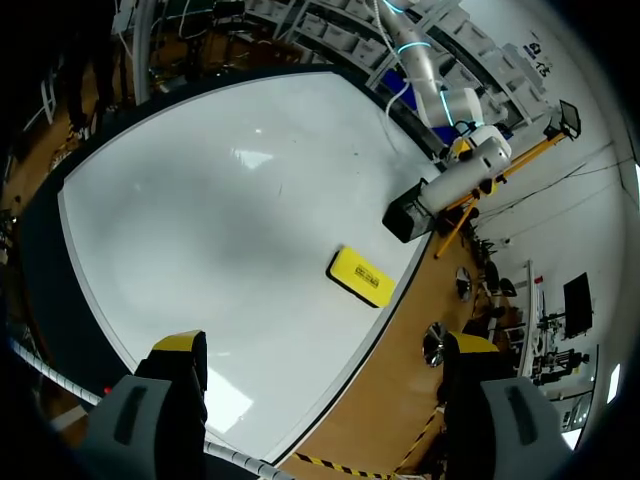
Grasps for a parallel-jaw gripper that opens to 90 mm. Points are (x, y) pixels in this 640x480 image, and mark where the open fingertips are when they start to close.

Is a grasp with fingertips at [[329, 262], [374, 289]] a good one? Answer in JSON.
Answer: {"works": false, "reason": "finger_hits_object"}

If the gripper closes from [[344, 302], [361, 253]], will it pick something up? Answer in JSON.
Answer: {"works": true}

